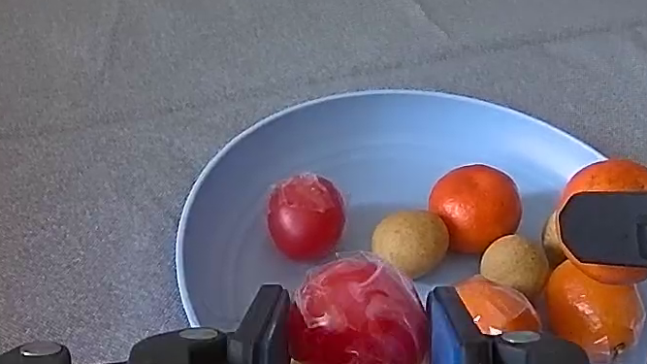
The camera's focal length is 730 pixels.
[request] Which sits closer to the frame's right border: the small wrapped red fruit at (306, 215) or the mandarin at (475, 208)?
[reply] the mandarin
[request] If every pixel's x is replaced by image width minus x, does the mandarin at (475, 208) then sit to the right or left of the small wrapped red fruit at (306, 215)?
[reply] left
